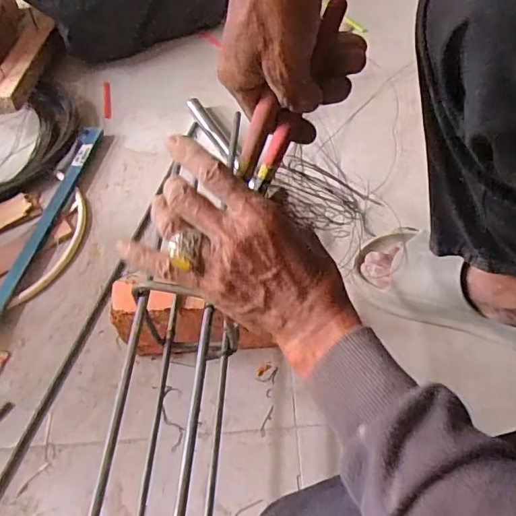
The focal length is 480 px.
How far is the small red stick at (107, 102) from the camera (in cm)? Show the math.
Edge pixels: (106, 81), (107, 119)
Physical size ≈ 6.8 cm
Apparent size = √((107 − 106)² + (119 − 81)²) = 38 px
Distance from the camera = focal length × physical size ÷ apparent size = 480 × 6.8 ÷ 38 = 85.9 cm
